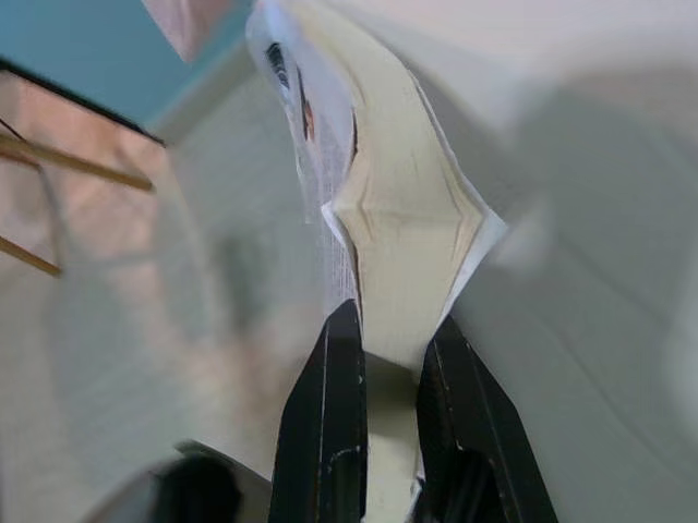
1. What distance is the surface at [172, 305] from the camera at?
Estimated at 0.843 m.
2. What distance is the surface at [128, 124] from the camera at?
Estimated at 0.860 m.
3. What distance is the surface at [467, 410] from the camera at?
Estimated at 0.071 m.
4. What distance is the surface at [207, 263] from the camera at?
Estimated at 0.823 m.
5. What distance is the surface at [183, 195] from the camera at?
Estimated at 0.875 m.
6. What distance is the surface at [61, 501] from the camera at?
Estimated at 0.855 m.
